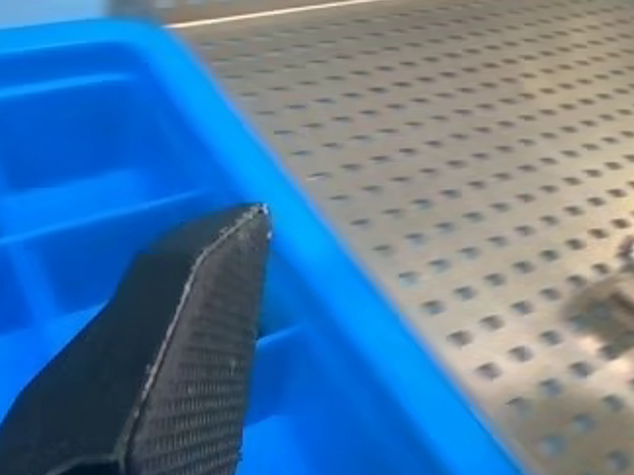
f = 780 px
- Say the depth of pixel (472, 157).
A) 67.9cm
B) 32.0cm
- B
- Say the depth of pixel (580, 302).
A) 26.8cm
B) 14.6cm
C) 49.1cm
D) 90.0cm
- A
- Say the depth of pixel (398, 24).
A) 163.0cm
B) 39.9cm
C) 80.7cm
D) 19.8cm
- B
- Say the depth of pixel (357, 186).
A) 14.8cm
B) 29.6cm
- B
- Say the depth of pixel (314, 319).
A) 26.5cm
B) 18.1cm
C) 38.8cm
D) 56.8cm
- B
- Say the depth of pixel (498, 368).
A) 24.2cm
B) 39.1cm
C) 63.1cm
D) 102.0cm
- A
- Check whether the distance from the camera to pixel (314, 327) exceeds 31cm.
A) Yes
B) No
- B
